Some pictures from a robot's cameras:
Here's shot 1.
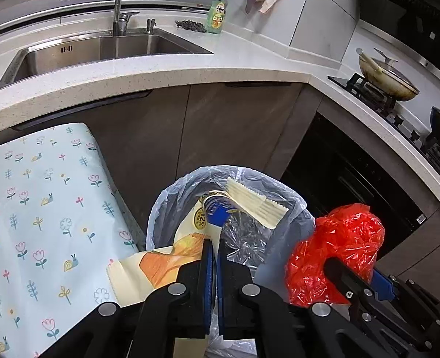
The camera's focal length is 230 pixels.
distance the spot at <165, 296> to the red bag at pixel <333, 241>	0.14 metres.
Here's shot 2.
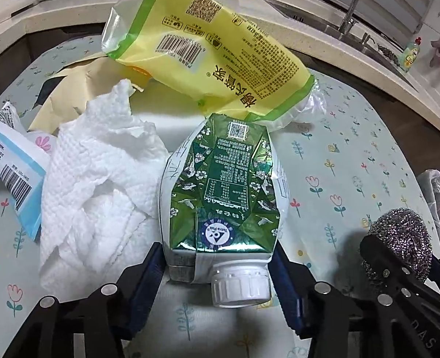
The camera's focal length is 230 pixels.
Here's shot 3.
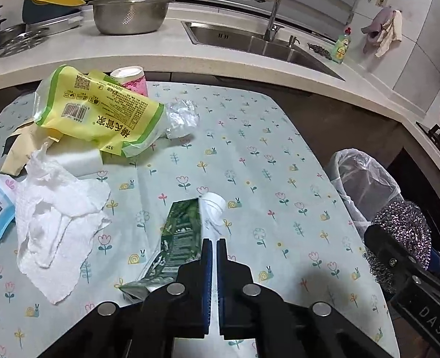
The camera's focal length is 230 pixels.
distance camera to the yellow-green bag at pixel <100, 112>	0.24 metres.
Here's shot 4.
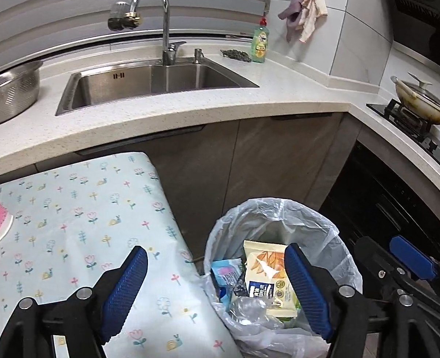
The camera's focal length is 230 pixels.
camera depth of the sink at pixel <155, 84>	0.84 metres.
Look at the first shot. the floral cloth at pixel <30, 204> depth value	0.21 metres.
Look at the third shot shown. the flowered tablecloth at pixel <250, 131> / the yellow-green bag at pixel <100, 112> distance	0.26 metres.
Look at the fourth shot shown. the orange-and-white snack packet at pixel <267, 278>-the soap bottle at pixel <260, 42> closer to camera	The orange-and-white snack packet.
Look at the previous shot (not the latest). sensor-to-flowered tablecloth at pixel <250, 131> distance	0.40 metres.
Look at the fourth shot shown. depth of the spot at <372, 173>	0.73 metres.
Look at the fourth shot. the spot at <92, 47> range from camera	0.71 metres.
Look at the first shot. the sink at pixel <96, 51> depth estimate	0.65 metres.
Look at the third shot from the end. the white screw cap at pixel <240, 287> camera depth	0.09 metres.
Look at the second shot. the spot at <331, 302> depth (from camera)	0.07 metres.
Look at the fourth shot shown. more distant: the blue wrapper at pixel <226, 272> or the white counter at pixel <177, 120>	The white counter.
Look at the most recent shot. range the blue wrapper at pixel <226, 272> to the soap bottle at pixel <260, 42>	0.94 metres.
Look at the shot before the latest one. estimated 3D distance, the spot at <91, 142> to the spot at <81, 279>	0.17 metres.
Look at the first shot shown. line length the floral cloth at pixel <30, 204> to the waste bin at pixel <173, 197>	0.19 metres.
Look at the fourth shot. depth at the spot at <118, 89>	0.78 metres.
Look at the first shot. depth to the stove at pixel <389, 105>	0.74 metres.
